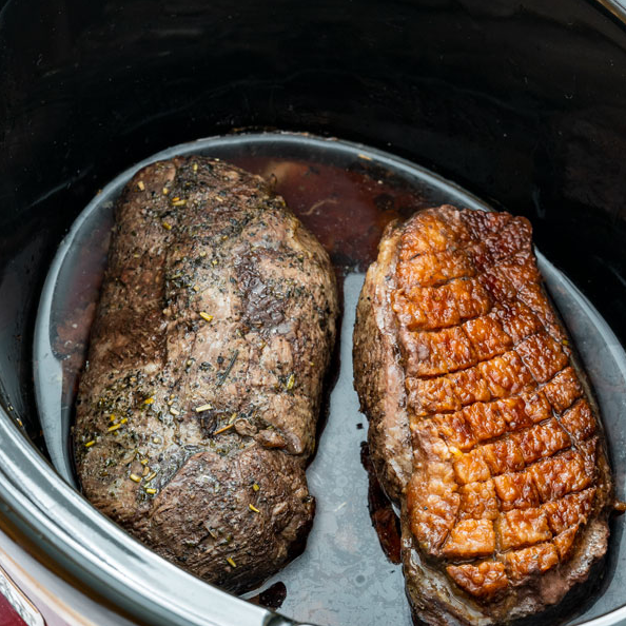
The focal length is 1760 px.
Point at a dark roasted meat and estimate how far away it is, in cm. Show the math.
Pixel: (207, 372)
Edge pixels: (207, 580), (210, 160)
Apparent size = √((210 − 207)² + (580 − 160)²) = 420 px
Physical size ≈ 14.9 cm
Depth = focal length × physical size ÷ apparent size = 1760 × 14.9 ÷ 420 = 62.4 cm
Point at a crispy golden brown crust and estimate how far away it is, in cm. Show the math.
Pixel: (482, 422)
Edge pixels: (441, 207), (515, 620)
Apparent size = √((515 − 441)² + (620 − 207)²) = 420 px
Physical size ≈ 14.6 cm
Depth = focal length × physical size ÷ apparent size = 1760 × 14.6 ÷ 420 = 61.2 cm
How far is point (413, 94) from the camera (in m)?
0.70
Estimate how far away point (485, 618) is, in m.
0.59
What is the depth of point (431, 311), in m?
0.62
